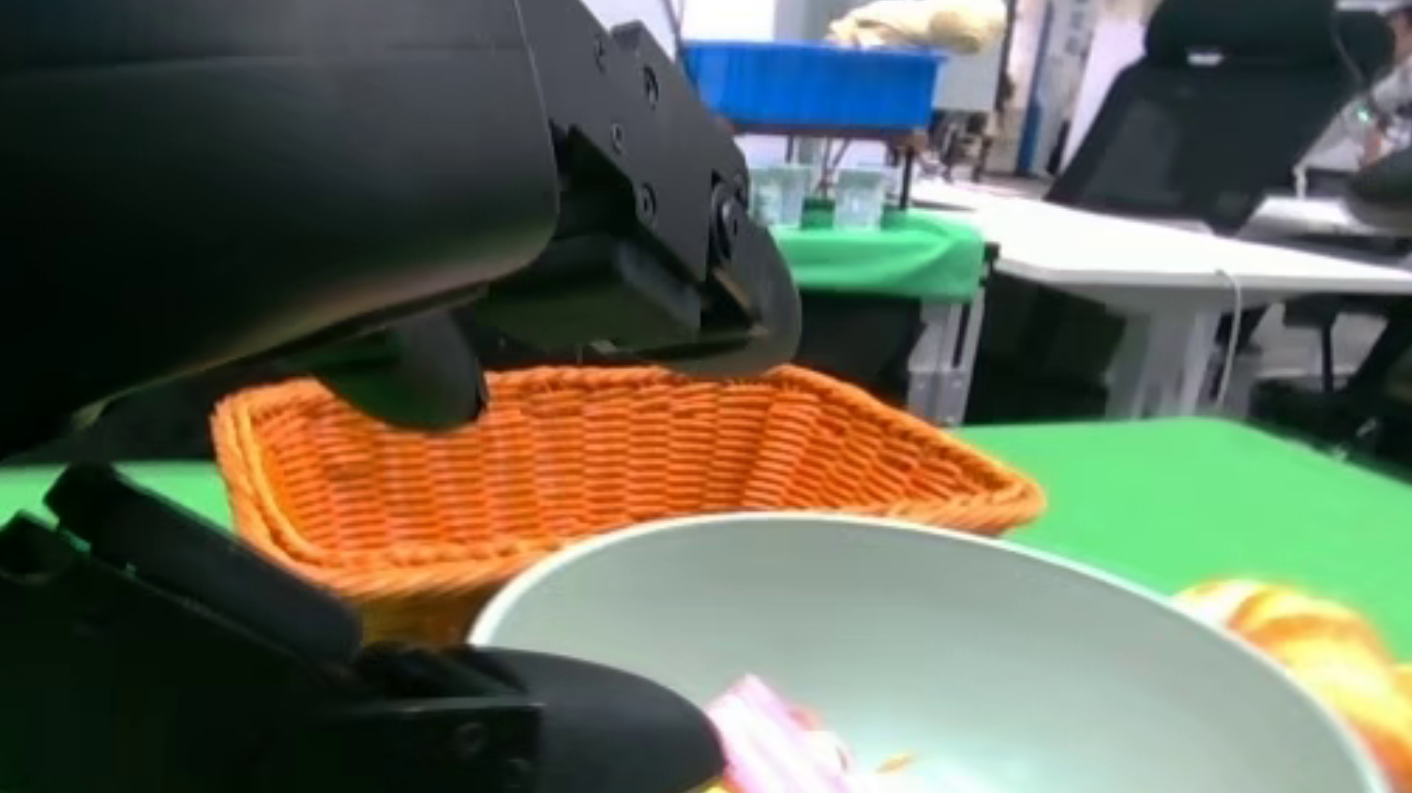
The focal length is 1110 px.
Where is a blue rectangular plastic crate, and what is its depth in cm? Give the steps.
Location: (814, 80)
Edge pixels: (809, 132), (813, 42)
Apparent size = √((813 - 809)² + (132 - 42)²) = 90 px
Actual size ≈ 8.3 cm
Depth = focal length × actual size / apparent size = 1110 × 8.3 / 90 = 102.4 cm
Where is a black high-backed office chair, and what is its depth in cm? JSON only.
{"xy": [1230, 46], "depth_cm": 182.7}
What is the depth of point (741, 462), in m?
0.545
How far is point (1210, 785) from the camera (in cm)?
28.7
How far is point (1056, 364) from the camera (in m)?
1.534
